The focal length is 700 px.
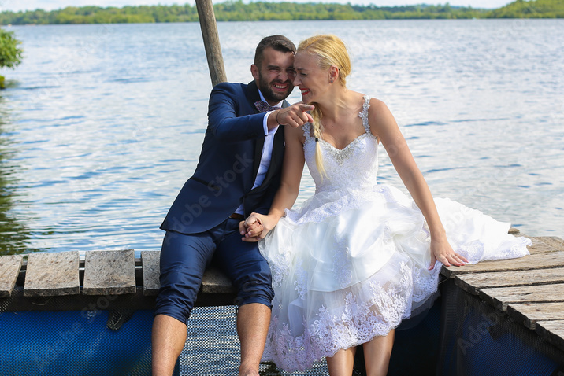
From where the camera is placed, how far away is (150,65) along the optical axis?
131ft

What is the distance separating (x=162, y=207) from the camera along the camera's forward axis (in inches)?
394

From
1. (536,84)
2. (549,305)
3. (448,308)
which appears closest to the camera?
(549,305)

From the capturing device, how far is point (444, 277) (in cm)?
359

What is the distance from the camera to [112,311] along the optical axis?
3.74 m

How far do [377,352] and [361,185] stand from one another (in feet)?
3.16

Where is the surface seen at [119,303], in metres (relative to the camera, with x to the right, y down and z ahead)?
(-0.86, 0.61, 3.70)

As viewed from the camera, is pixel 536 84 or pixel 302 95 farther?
pixel 536 84

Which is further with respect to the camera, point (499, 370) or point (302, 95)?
point (302, 95)

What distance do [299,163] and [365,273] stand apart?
89 centimetres

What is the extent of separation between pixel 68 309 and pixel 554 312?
2394 mm

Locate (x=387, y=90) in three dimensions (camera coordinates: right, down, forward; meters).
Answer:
(3.75, -3.46, 25.01)

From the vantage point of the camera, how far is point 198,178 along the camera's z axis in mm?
3949

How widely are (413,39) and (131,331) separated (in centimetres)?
6315

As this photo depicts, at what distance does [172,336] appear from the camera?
3.34 meters

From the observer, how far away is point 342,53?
3772mm

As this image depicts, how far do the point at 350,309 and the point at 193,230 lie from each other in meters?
0.96

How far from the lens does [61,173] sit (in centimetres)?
1223

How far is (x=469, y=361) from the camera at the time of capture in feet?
11.1

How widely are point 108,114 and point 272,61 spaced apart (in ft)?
57.4

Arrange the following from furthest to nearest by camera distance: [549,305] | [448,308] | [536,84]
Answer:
[536,84] > [448,308] > [549,305]

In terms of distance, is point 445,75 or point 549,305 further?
point 445,75

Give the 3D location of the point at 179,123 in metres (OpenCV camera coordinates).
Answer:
(-2.74, -1.73, 18.69)
